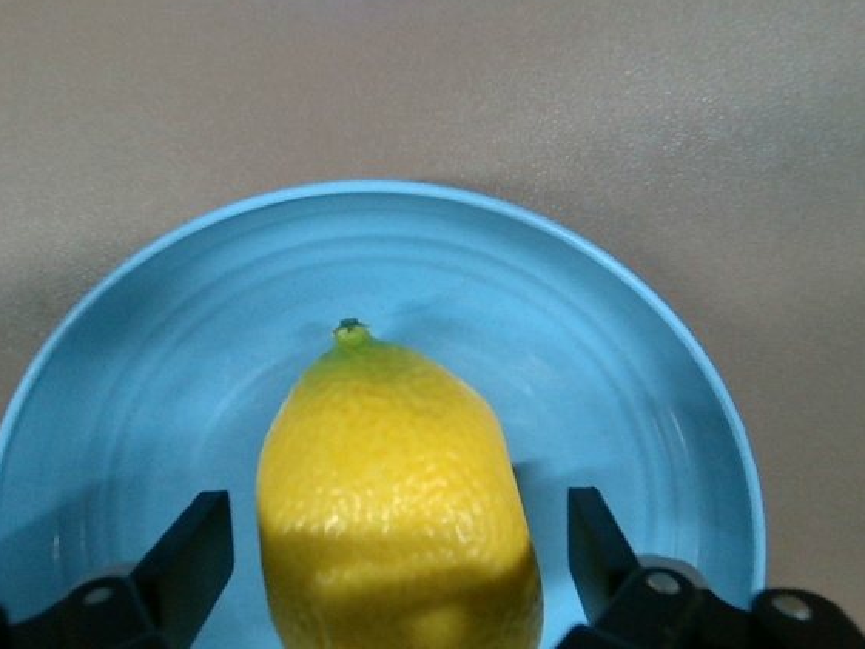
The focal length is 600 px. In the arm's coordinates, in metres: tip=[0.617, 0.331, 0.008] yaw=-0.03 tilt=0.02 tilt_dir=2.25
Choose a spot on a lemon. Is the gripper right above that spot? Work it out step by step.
Lemon: at (400, 504)
Where the gripper would land: (402, 488)
Error right in the picture ≈ 0.004 m
Error up in the picture ≈ 0.025 m, after correcting for the viewing angle (in raw pixels, the point is below the landing spot)
Picture right, in the arm's axes = (cos(yaw), sin(yaw)) = (cos(-0.03), sin(-0.03)) = (1.000, -0.030)
Picture up, in the arm's axes = (-sin(yaw), cos(yaw)) = (0.030, 1.000)
Move = error right × picture right + error up × picture up = 0.004 × (1.000, -0.030) + 0.025 × (0.030, 1.000) = (0.005, 0.025) m
New position = tip + move = (0.617, 0.331) + (0.005, 0.025) = (0.622, 0.356) m
Length of the move = √(0.005² + 0.025²) = 0.025 m
Lined up (within 0.02 m)? 0.025 ≥ 0.02, so no
